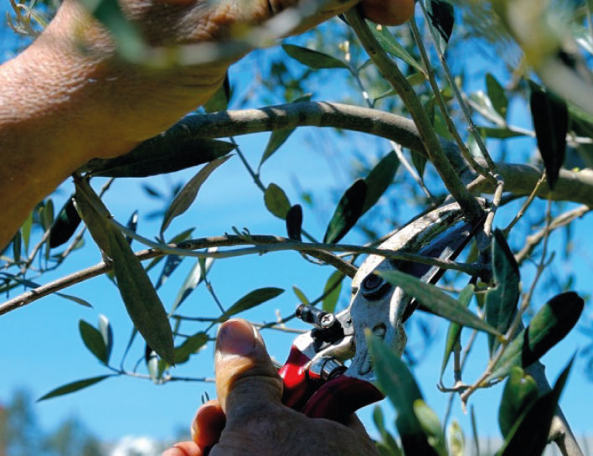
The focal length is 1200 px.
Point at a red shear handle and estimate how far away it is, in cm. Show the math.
Position in the image: (341, 398)
Endpoints: (301, 410), (376, 388)
Apparent span = √((376 - 301)² + (410 - 388)²) = 78 px
Real span ≈ 3.4 cm
Depth = focal length × real span / apparent span = 1200 × 3.4 / 78 = 52.3 cm
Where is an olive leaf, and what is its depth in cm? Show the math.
Position in the image: (436, 300)
Endpoints: (378, 271), (499, 334)
Apparent span = √((499 - 378)² + (334 - 271)²) = 136 px
Real span ≈ 4.8 cm
Depth = focal length × real span / apparent span = 1200 × 4.8 / 136 = 42.4 cm
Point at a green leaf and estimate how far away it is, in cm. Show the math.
Position in the image: (162, 154)
Endpoints: (80, 169), (233, 144)
Apparent span = √((233 - 80)² + (169 - 144)²) = 155 px
Real span ≈ 7.1 cm
Depth = focal length × real span / apparent span = 1200 × 7.1 / 155 = 55.0 cm
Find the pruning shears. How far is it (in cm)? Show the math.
Position in the image: (366, 312)
Endpoints: (296, 409), (456, 204)
Apparent span = √((456 - 296)² + (409 - 204)²) = 260 px
Real span ≈ 12.4 cm
Depth = focal length × real span / apparent span = 1200 × 12.4 / 260 = 57.2 cm
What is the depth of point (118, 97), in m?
0.45
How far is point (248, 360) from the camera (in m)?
0.55
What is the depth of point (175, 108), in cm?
45.9
